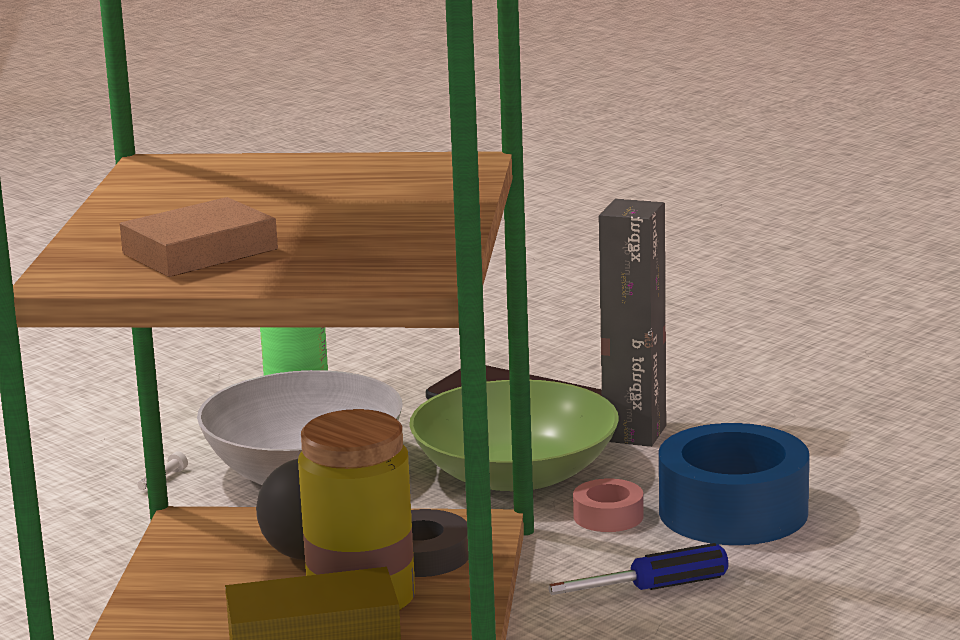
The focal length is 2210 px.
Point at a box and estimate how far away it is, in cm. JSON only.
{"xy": [198, 236], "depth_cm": 130.4}
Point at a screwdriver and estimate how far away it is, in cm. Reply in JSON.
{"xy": [659, 570], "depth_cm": 151.8}
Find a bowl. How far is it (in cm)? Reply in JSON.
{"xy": [283, 414], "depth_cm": 178.0}
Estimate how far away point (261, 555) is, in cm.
156.0
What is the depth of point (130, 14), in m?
3.285
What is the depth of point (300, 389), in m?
1.785
